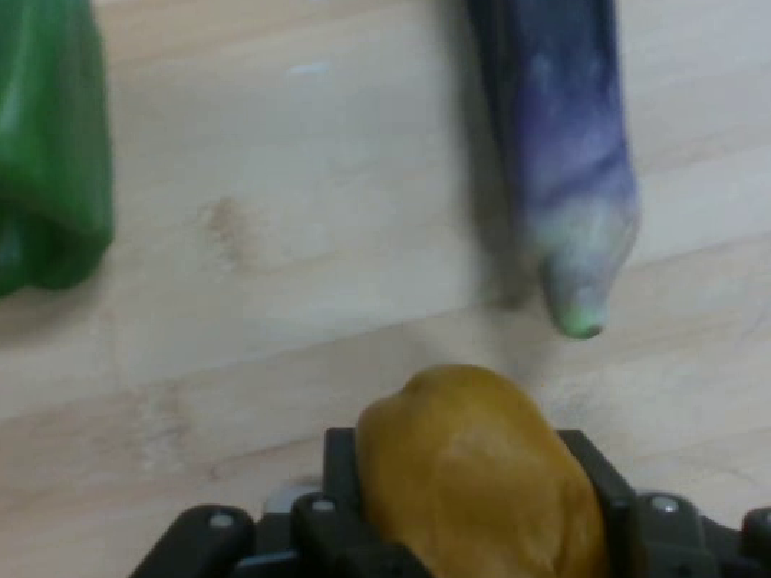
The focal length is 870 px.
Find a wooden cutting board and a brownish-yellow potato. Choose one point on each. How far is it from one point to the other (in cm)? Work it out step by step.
Wooden cutting board: pixel (306, 256), depth ≈ 23.5 cm
Brownish-yellow potato: pixel (470, 479), depth ≈ 14.6 cm
Gap across the image ≈ 5.2 cm
Depth gap = 23.5 - 14.6 = 8.9 cm
Total distance = √(gap across the image² + depth gap²) = √(5.2² + 8.9²) = 10.3 cm
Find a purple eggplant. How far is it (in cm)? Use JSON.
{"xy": [546, 26], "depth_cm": 22.0}
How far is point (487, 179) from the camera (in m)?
0.239
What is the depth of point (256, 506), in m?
0.217
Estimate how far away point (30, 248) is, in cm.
21.9
